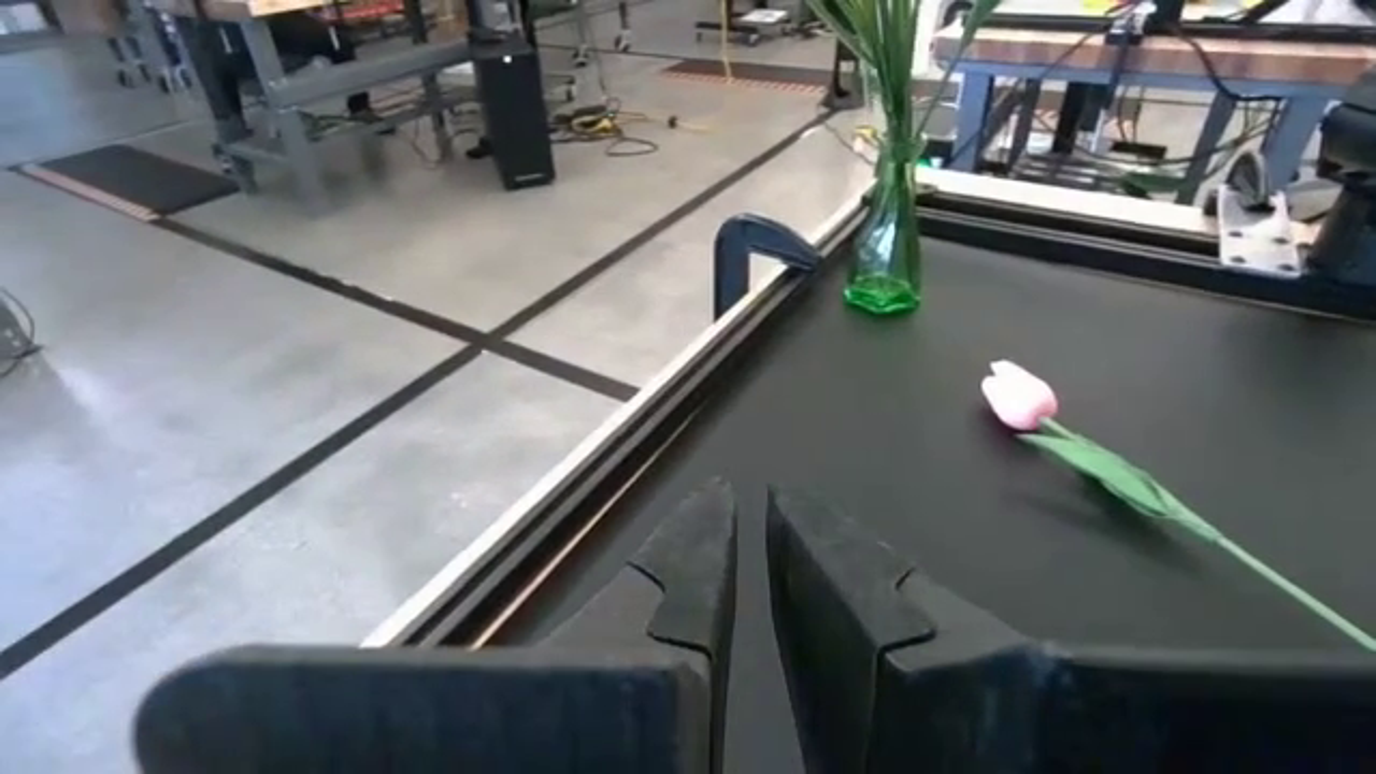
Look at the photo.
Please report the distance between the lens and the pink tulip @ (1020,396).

41.1 cm

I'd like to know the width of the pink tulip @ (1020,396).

4.3 cm

